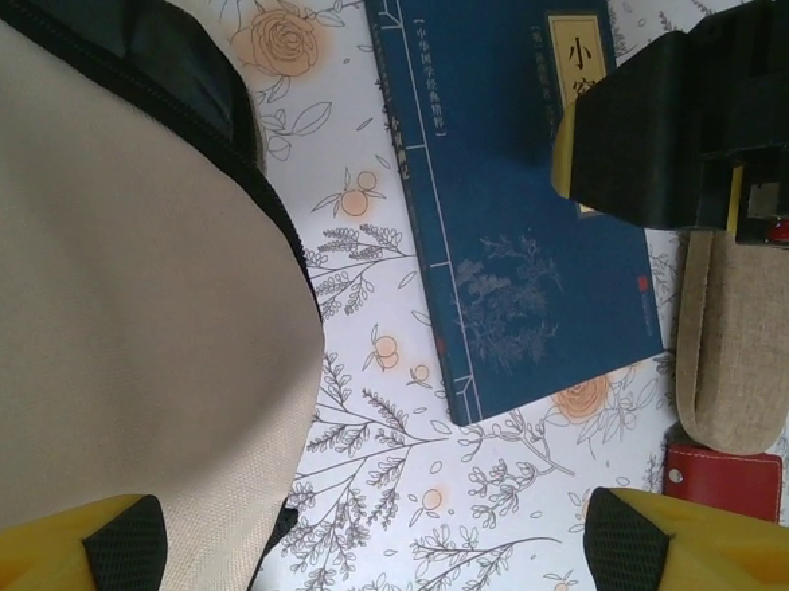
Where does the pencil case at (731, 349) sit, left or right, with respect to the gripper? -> right
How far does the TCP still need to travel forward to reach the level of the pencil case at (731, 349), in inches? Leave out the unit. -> 6.4
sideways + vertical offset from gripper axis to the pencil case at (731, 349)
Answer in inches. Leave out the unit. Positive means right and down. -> 7.3, 2.2
